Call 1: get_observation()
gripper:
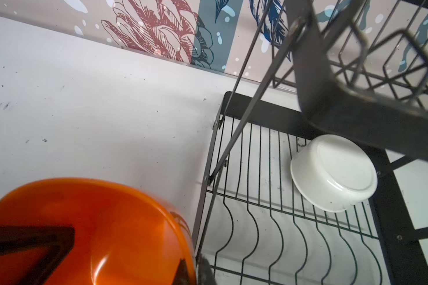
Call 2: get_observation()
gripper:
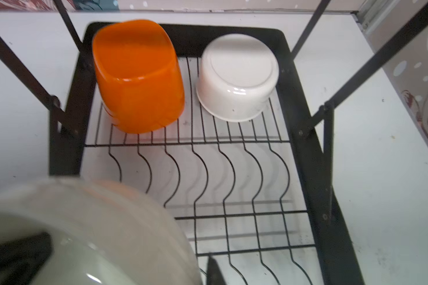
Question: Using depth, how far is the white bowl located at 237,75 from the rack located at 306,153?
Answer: 0.12 metres

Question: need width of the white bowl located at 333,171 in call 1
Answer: 0.11 metres

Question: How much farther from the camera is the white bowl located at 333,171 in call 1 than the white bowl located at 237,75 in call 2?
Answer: 0.04 metres

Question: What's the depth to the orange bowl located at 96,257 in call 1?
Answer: 0.15 metres

